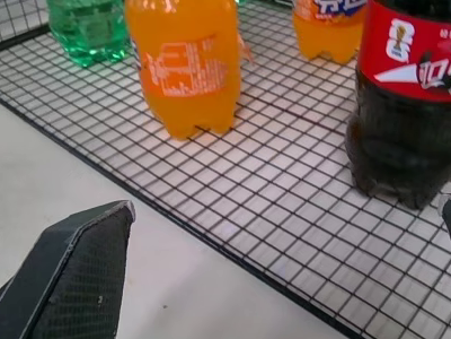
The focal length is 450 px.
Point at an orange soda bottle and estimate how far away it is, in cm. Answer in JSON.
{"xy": [183, 22], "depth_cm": 24.1}
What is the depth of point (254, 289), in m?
0.211
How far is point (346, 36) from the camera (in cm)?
35.6
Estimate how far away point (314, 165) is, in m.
0.276
